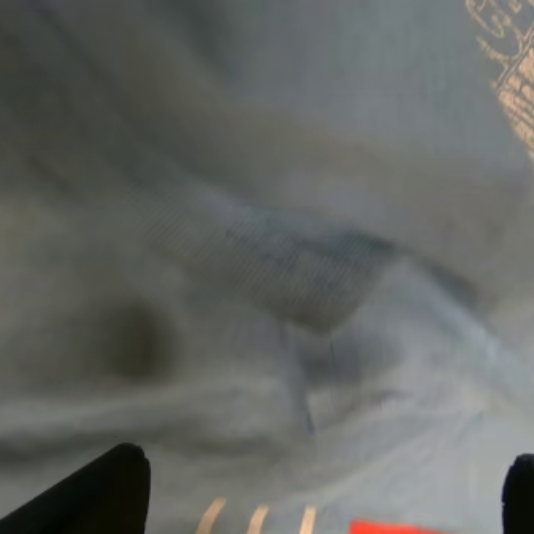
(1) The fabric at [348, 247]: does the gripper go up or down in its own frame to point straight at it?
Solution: Up.
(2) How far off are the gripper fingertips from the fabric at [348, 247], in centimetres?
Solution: 5 cm.
